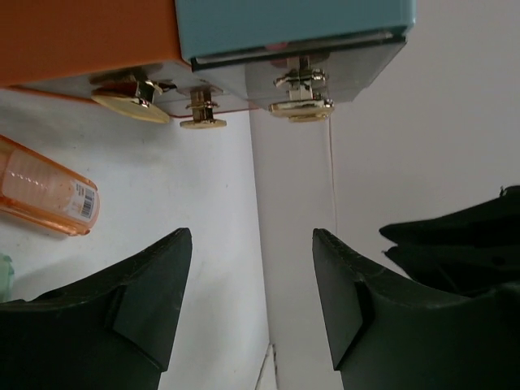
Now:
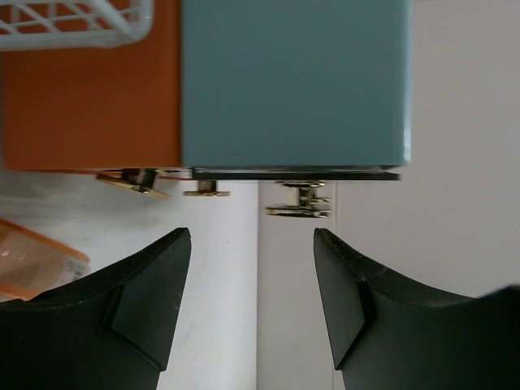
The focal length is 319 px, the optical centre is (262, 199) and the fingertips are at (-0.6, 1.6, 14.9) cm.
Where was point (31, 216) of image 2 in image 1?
[30, 141]
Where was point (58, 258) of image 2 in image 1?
[66, 181]
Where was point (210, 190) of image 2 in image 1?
[207, 118]
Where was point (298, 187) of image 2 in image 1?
[300, 81]
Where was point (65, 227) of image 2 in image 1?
[66, 155]
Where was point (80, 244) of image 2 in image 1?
[85, 173]
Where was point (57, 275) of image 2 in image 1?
[68, 197]
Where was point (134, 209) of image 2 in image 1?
[132, 144]
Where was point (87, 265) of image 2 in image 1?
[95, 191]
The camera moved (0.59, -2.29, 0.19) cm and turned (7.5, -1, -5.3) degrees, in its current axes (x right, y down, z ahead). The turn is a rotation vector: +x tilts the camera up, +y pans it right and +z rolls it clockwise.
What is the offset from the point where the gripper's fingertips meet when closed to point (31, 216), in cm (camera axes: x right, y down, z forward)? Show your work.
In image 1: (30, 141)
Lens distortion: small
Without the rotation = (30, 141) rotated by (-7.5, 1, 5.3) degrees = (47, 164)
Parallax in y = 164 − 216 = -52 px
Pixels from centre = 164 − 199 = -35 px
Depth = (focal length × move down − pixels from centre × move ahead) ÷ parallax = (319 × (-2.29) − (-35) × 0.19) ÷ (-52) = (-730.51 − (-6.65)) ÷ (-52) = -723.86 ÷ (-52) = 13.9 cm
Right of the camera = (x − centre x) × depth ÷ focal length = (31 − 262) × 13.9 ÷ 319 = -10.1 cm
Down from the camera = (y − centre y) × depth ÷ focal length = (216 − 199) × 13.9 ÷ 319 = 0.7 cm
From the fingertips = (right, down, depth) − fingertips = (-10.1, 0.7, 13.9) − (-0.6, 1.6, 14.9) = (-9.5, -0.9, -1.0) cm
Between the fingers? no
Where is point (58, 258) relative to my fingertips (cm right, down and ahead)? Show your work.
In image 1: (66, 181)
Lens distortion: small
Without the rotation = (66, 181) rotated by (-7.5, 1, 5.3) degrees = (75, 205)
Parallax in y = 205 − 258 = -53 px
Pixels from centre = 205 − 199 = 6 px
Depth = (focal length × move down − pixels from centre × move ahead) ÷ parallax = (319 × (-2.29) − 6 × 0.19) ÷ (-53) = (-730.51 − 1.14) ÷ (-53) = -731.65 ÷ (-53) = 13.8 cm
Right of the camera = (x − centre x) × depth ÷ focal length = (58 − 262) × 13.8 ÷ 319 = -8.8 cm
Down from the camera = (y − centre y) × depth ÷ focal length = (258 − 199) × 13.8 ÷ 319 = 2.6 cm
From the fingertips = (right, down, depth) − fingertips = (-8.8, 2.6, 13.8) − (-0.6, 1.6, 14.9) = (-8.2, 1.0, -1.1) cm
Between the fingers? no
